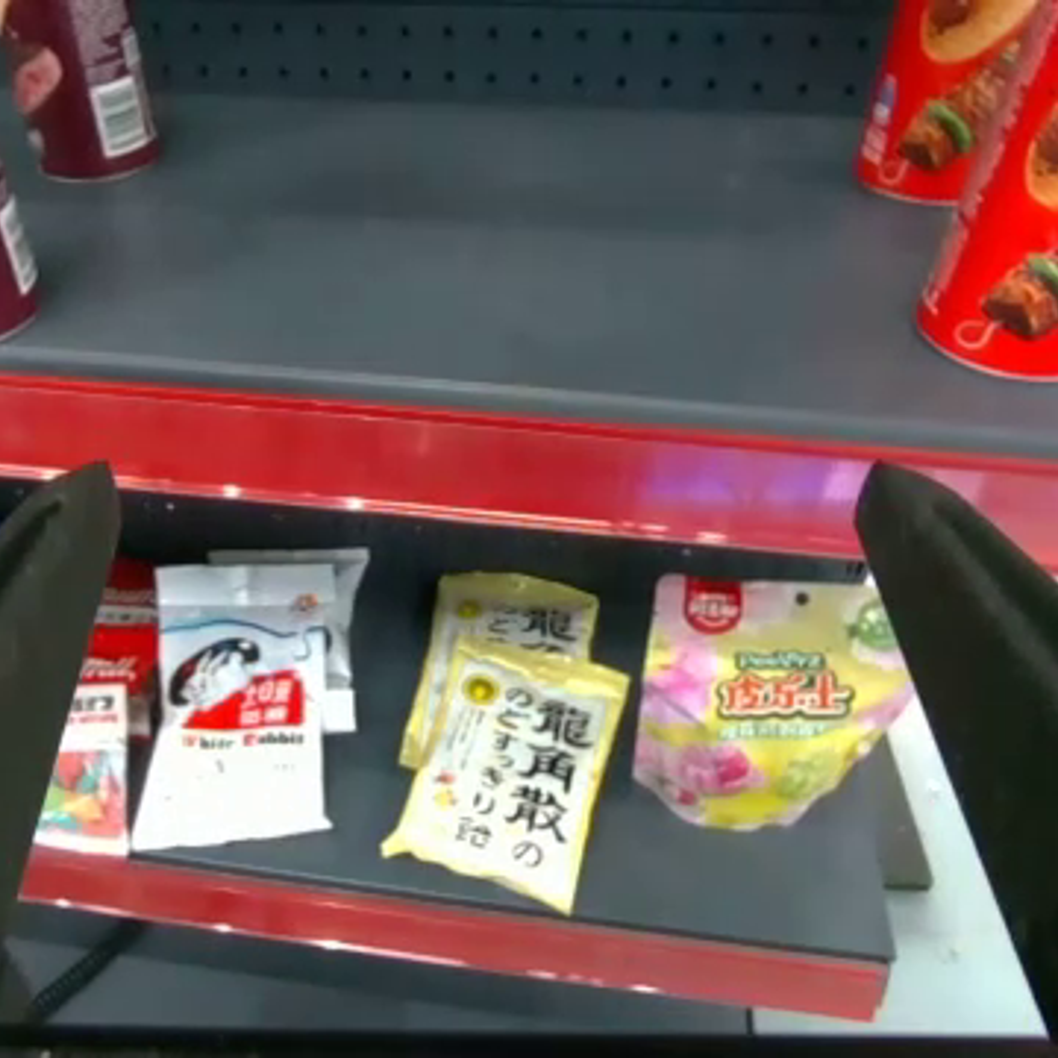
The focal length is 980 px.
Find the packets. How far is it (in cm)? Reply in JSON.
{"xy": [518, 733], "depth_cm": 72.8}
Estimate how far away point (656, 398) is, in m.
0.349
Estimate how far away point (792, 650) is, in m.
0.597
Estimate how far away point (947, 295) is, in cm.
36.5
